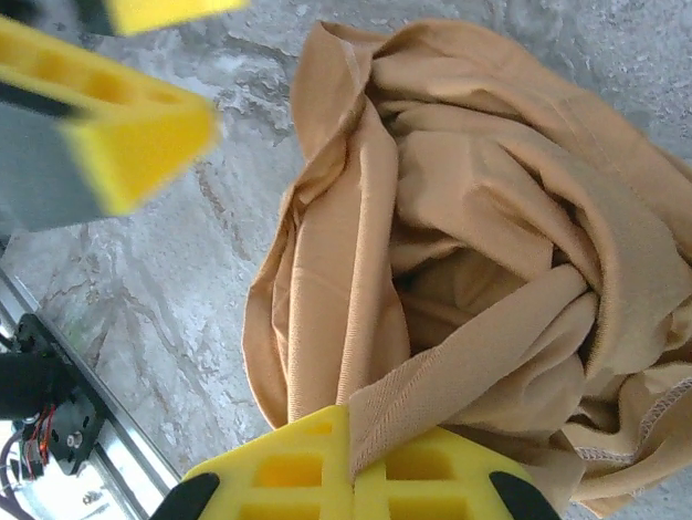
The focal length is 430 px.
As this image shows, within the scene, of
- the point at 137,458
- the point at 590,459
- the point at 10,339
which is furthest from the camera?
the point at 10,339

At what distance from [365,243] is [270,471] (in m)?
0.087

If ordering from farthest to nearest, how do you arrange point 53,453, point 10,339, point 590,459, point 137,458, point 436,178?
1. point 10,339
2. point 53,453
3. point 137,458
4. point 590,459
5. point 436,178

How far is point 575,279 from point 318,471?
81 mm

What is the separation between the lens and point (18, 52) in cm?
10.1

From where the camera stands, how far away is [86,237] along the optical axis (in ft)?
1.493

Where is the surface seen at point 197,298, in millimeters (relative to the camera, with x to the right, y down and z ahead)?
(-118, 30, 342)

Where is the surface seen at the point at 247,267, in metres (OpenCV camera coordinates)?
(-0.073, 0.005, 0.320)

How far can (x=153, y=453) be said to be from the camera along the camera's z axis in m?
0.334

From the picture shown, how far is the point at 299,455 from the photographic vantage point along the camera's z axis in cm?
7.1

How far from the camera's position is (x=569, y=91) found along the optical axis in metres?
0.172

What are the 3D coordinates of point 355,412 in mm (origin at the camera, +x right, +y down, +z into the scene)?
(2, 26, 75)

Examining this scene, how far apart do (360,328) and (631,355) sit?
0.291 feet

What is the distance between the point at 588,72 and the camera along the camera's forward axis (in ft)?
0.717

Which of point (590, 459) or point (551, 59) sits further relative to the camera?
point (551, 59)

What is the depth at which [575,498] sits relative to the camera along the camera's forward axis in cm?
17.2

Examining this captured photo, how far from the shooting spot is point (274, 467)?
71mm

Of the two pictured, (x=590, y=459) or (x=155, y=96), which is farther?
(x=590, y=459)

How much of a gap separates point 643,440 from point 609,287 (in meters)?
0.103

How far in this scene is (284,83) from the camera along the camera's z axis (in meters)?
0.339

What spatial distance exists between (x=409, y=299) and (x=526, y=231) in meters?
0.049

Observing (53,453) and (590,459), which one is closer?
(590,459)

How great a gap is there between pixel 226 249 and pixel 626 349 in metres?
0.275
